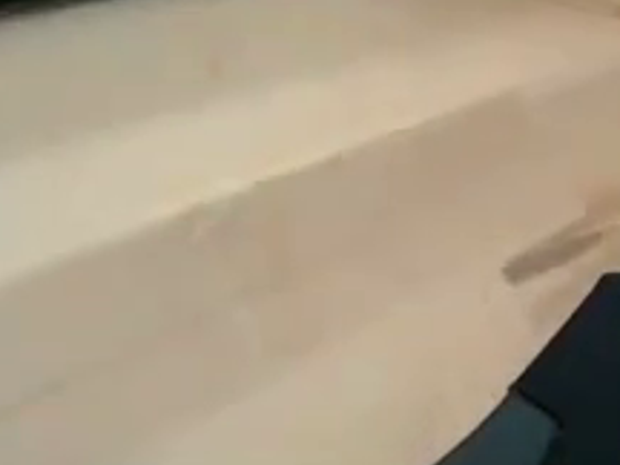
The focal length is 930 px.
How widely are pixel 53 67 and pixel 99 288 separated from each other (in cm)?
4.9

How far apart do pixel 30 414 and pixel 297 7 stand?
4.59 inches

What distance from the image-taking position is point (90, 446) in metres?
0.197

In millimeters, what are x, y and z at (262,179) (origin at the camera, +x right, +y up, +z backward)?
(-10, 13, -228)

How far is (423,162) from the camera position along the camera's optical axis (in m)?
0.249

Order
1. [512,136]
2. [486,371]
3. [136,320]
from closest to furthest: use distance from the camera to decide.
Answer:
[136,320]
[486,371]
[512,136]

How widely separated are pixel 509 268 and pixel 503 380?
0.031 m

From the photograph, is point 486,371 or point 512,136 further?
point 512,136

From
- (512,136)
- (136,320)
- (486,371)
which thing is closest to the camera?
(136,320)

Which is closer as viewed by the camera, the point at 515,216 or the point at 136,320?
the point at 136,320

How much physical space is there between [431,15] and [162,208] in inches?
3.96

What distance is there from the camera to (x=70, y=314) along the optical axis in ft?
0.664

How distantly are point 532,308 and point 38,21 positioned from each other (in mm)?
139

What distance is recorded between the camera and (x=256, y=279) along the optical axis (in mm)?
220

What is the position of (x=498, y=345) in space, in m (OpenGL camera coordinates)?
(0.049, -0.030, -0.242)

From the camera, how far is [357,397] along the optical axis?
221 mm

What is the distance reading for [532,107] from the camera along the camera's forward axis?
0.272 m

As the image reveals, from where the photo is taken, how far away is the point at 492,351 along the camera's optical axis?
0.240 m

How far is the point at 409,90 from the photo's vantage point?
254 millimetres

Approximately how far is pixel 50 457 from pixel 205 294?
0.044 meters

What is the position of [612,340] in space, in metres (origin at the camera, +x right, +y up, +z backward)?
(0.026, -0.010, -0.078)

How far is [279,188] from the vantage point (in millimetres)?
229
